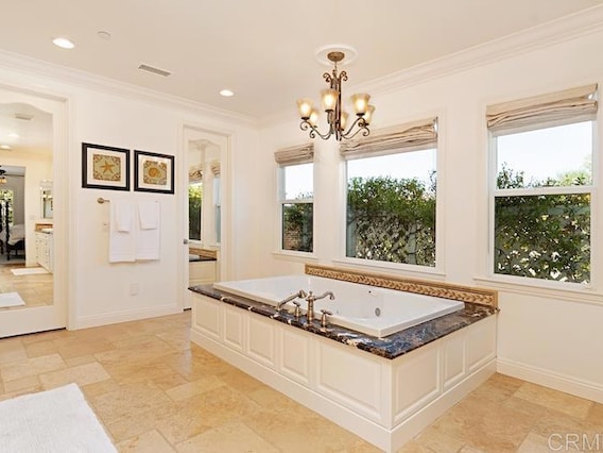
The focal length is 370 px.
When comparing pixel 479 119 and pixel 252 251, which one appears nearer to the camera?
pixel 479 119

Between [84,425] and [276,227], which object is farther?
[276,227]

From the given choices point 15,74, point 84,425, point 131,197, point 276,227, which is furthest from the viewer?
point 276,227

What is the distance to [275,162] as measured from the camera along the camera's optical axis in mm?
5062

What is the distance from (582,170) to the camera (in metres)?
2.68

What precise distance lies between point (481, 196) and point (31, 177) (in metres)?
4.19

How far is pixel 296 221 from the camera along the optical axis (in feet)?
16.0

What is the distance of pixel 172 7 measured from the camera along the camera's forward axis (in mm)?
2518

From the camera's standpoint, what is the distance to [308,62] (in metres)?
3.35

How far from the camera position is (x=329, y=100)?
273 cm

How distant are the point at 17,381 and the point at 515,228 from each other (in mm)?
3881

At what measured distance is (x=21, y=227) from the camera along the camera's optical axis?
3601 mm

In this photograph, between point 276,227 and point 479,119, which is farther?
point 276,227

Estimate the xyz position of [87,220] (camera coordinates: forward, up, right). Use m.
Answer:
(3.87, 0.06, -2.26)

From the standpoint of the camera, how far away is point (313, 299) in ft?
8.16

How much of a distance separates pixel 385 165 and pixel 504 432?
8.40 feet

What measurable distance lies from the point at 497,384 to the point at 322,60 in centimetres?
291

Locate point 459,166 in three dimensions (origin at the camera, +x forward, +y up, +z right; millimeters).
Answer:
(3230, 513, 1346)

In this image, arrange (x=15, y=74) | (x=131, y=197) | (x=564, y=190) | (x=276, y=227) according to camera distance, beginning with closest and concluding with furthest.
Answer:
(x=564, y=190)
(x=15, y=74)
(x=131, y=197)
(x=276, y=227)

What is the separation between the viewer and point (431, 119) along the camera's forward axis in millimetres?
3412

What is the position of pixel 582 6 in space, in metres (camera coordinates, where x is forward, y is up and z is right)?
(2.47, 1.42, 1.82)

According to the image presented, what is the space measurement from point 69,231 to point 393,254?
3.32 meters

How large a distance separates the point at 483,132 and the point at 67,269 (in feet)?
13.6
